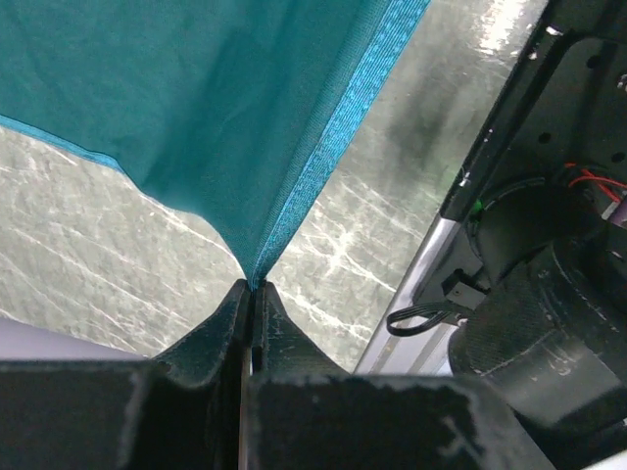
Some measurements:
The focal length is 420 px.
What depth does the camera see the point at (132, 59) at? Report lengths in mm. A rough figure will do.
approx. 233 mm
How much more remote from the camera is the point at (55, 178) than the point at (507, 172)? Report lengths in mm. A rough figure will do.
approx. 46 mm
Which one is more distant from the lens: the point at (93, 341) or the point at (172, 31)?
the point at (93, 341)
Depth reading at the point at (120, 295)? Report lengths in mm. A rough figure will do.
approx. 365 mm
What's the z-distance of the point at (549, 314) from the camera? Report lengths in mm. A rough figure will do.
approx. 157 mm
